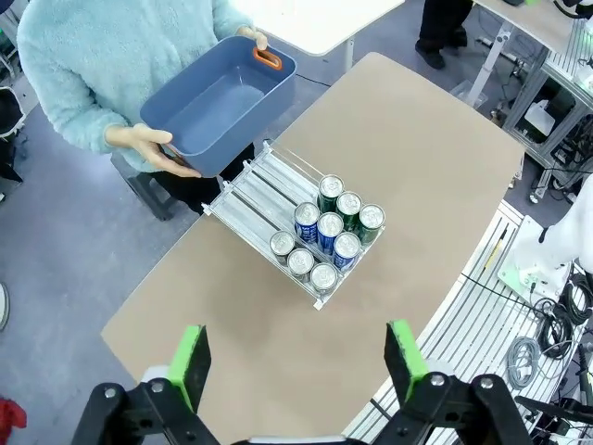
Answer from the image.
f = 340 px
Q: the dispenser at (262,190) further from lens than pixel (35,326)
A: nope
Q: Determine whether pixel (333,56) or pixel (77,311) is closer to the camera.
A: Pixel (77,311).
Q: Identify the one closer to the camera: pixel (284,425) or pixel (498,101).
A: Pixel (284,425), by the look of it.
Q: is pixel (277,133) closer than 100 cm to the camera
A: nope
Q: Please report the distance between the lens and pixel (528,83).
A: It's roughly 142 cm from the lens.
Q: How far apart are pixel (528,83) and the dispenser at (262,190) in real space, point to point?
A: Around 165 cm.
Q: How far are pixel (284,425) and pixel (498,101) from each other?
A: About 242 cm, straight-line.
